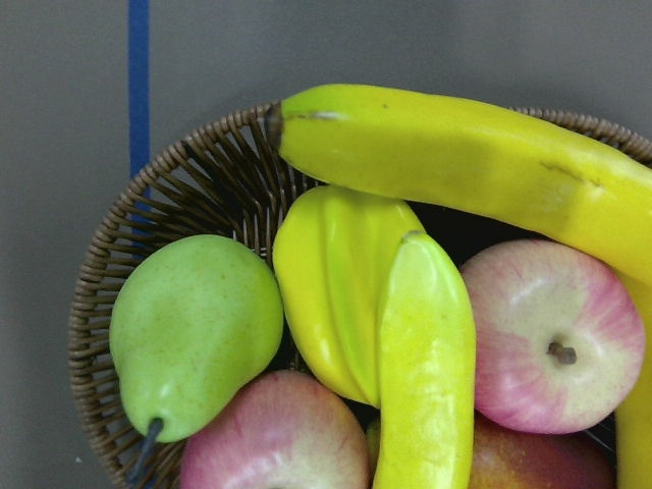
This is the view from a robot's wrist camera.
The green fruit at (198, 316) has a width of 7 cm.
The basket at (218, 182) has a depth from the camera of 22 cm.
